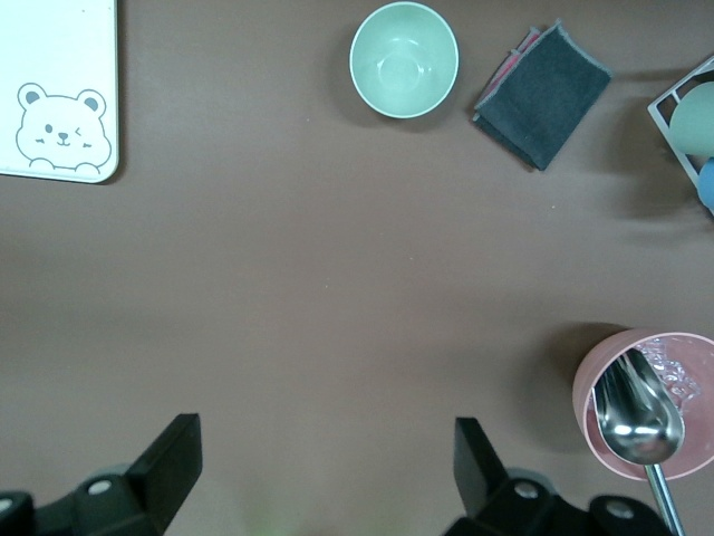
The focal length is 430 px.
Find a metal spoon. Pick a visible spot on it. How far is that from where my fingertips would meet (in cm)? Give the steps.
Where the fingertips would meet: pixel (331, 427), depth ≈ 16.4 cm
Metal spoon: pixel (637, 422), depth ≈ 53.6 cm
Ahead = object depth - fingertip depth = 53.6 - 16.4 = 37.2 cm
Right of the fingertips ≈ 35.9 cm
Down from the fingertips ≈ 13.2 cm
Straight-line distance = √(ahead² + right² + down²) = √(37.2² + 35.9² + 13.2²) = 53.4 cm
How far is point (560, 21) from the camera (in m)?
0.498
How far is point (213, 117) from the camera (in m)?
0.527
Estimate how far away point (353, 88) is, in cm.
52.2
